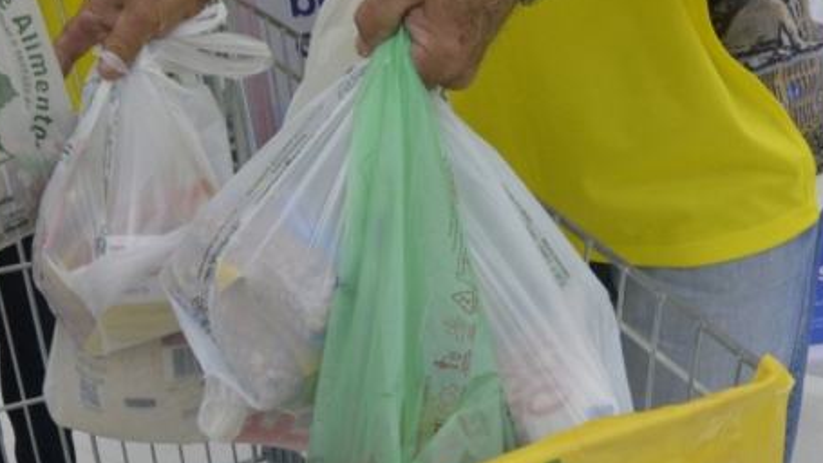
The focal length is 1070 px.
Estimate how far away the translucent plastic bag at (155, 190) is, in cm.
97.0
